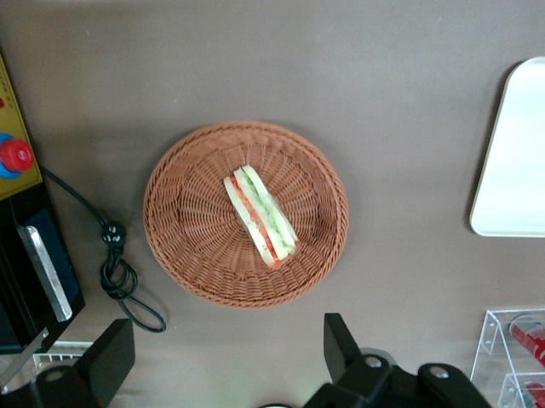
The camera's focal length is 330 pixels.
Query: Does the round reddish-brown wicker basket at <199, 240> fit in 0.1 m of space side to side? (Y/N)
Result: N.
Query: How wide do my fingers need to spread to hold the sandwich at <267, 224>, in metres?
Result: It's about 0.050 m across.
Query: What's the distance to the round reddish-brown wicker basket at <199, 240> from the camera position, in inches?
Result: It's about 20.7 in away.
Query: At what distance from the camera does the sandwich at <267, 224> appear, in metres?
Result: It's 0.423 m away.
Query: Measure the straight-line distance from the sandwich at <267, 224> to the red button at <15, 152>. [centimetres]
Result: Somewhere around 33.3 cm.
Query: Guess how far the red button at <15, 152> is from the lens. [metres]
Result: The camera is 0.416 m from the red button at <15, 152>.
